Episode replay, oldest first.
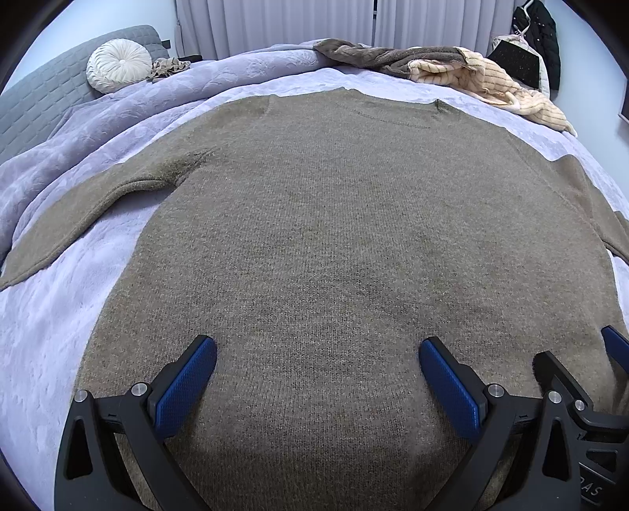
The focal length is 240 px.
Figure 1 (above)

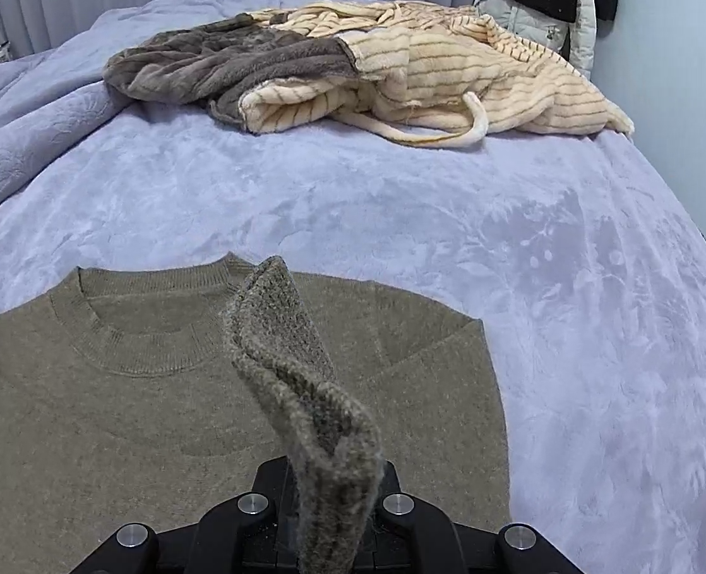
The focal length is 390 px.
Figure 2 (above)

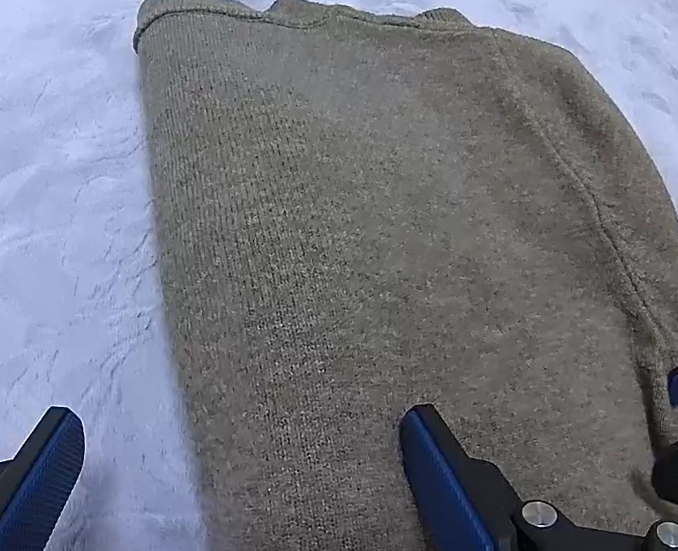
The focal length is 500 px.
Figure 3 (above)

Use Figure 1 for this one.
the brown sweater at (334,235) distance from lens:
4.9in
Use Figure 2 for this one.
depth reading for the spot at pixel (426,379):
9.5in
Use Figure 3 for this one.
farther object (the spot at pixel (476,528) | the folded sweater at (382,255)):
the folded sweater at (382,255)
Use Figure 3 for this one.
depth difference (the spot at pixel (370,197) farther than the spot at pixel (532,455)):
1.1in
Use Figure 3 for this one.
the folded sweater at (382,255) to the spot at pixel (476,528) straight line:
3.3in
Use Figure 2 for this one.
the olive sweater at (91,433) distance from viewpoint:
8.0in
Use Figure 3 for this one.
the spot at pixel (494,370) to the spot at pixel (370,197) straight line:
2.5in
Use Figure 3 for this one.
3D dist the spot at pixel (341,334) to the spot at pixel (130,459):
3.0in
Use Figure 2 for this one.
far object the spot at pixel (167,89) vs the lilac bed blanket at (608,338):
the spot at pixel (167,89)
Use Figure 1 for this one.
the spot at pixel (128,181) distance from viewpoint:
5.5in
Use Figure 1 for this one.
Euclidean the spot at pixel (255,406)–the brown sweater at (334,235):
3.5in
